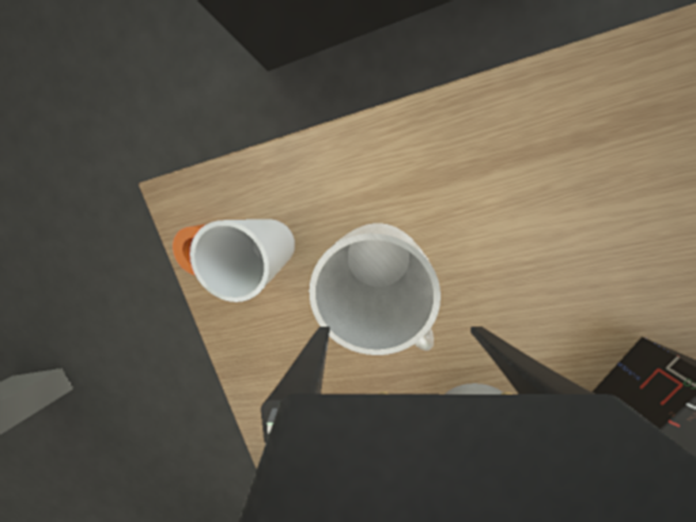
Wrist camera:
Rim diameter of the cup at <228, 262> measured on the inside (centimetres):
6
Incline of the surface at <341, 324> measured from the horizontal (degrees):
89
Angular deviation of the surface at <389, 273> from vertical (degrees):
90
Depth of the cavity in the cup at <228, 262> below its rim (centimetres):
8
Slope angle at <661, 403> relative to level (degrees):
90
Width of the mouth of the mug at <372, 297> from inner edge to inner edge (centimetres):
8
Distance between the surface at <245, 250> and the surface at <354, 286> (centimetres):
12
